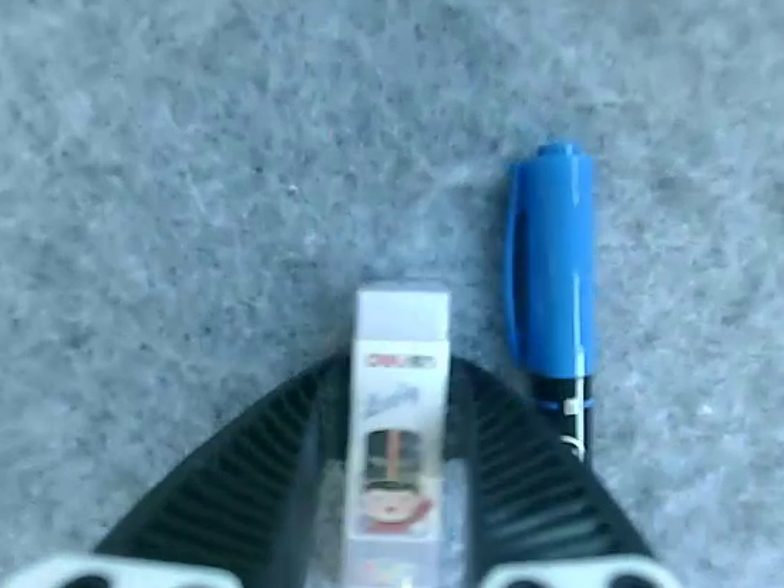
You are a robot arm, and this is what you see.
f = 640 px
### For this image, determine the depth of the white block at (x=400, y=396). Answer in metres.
Roughly 0.106 metres from the viewpoint.

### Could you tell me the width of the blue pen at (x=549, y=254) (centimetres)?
That'd be about 1.6 centimetres.

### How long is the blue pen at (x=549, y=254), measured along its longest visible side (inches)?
It comes to about 1.9 inches.

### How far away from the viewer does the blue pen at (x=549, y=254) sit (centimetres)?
Around 11.1 centimetres.

